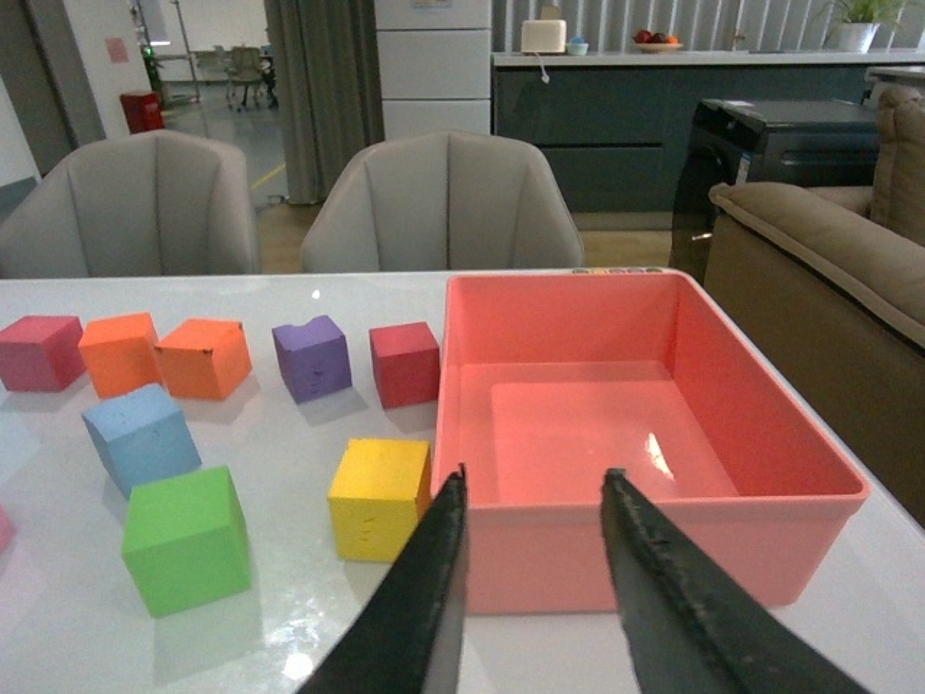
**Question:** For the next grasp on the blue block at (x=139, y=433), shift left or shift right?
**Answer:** Left.

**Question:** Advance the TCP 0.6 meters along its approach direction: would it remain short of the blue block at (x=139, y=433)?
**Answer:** No.

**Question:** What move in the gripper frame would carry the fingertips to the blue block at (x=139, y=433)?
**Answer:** Left by 0.260 meters / down by 0.205 meters / forward by 0.276 meters.

